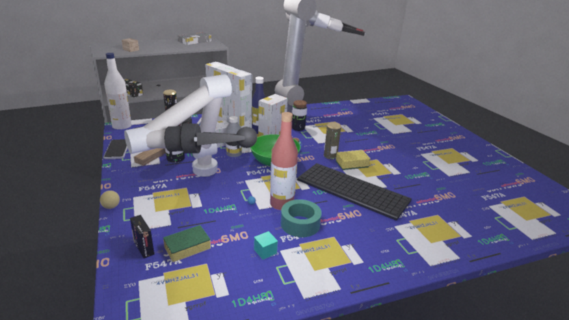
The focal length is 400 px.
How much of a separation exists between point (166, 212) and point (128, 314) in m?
0.36

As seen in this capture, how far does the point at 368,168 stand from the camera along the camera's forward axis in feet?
4.79

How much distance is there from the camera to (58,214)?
2.14m

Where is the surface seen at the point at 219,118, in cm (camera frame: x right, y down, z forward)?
(-26.4, -16.9, 162.5)

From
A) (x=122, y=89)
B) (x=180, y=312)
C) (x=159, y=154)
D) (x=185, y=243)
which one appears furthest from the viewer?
(x=122, y=89)

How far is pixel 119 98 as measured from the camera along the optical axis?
5.177ft

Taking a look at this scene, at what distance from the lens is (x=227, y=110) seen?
157.3 cm

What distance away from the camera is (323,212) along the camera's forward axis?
1.21 meters

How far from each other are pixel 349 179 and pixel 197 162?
20.44 inches

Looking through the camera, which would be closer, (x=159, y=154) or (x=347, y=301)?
(x=347, y=301)

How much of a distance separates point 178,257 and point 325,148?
70.8 centimetres

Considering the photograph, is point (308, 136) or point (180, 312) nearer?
point (180, 312)

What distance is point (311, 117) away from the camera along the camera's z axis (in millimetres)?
1835

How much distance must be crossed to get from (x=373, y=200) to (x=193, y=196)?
0.57m

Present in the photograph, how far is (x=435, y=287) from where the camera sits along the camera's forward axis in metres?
1.00

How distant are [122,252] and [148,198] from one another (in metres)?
0.24

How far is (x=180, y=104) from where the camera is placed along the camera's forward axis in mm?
1077

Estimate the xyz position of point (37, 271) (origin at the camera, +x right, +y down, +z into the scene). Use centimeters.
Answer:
(-111.6, 50.1, 178.7)

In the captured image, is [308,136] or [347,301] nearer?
[347,301]

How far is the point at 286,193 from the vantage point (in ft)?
3.90

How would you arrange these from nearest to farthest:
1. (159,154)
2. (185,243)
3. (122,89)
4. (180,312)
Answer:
(180,312) < (185,243) < (159,154) < (122,89)

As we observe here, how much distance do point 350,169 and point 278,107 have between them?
37.4 centimetres

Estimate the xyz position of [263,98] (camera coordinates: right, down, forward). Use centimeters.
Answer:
(-8.4, -24.8, 159.9)
